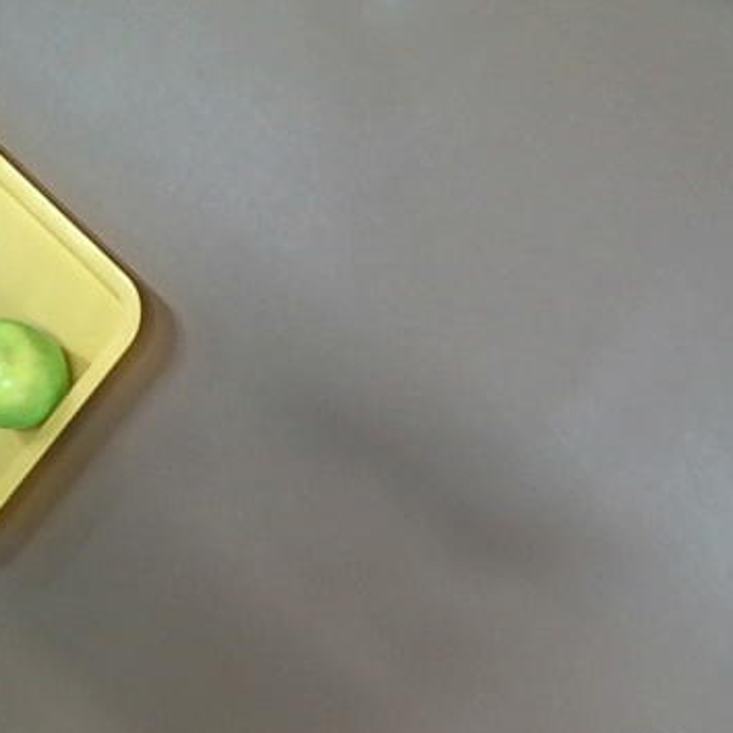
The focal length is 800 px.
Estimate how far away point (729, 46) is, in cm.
51.5
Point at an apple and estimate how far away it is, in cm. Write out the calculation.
Pixel: (5, 377)
Opposite edges: (3, 319), (3, 427)
Size in the image = 427 − 319 = 108 px
True size ≈ 7.6 cm
Depth = focal length × true size / size in the image = 800 × 7.6 / 108 = 56.3 cm
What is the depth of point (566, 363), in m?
0.532
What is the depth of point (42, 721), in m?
0.612
